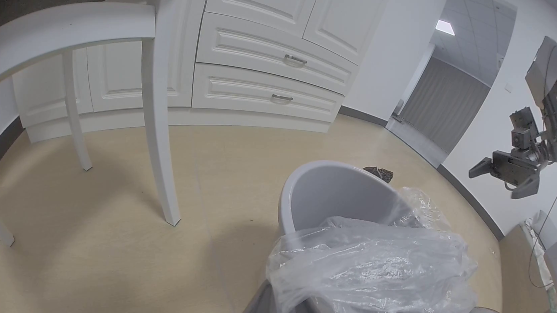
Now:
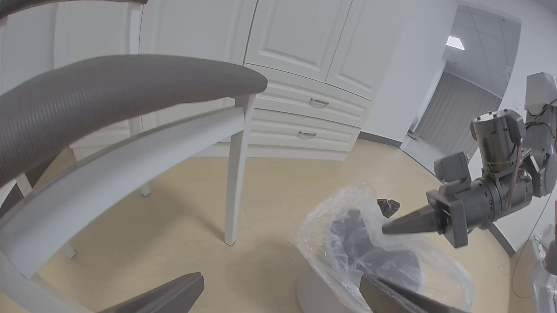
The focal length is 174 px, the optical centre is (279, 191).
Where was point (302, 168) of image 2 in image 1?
[276, 138]
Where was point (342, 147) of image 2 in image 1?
[323, 116]
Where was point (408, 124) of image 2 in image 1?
[392, 106]
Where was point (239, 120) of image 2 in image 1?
[147, 21]
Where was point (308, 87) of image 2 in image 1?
[283, 41]
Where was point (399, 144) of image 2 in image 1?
[384, 123]
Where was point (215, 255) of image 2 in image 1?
[153, 238]
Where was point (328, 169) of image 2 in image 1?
[306, 140]
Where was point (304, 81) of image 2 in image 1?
[277, 35]
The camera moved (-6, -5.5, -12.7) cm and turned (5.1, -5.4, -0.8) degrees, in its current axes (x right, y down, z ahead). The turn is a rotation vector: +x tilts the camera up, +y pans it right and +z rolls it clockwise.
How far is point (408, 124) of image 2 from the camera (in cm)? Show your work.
Same point in image 1: (392, 106)
Lens distortion: too large to triangulate
Depth ≈ 196.2 cm
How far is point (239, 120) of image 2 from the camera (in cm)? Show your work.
Same point in image 1: (147, 21)
Lens distortion: too large to triangulate
Depth ≈ 25.8 cm
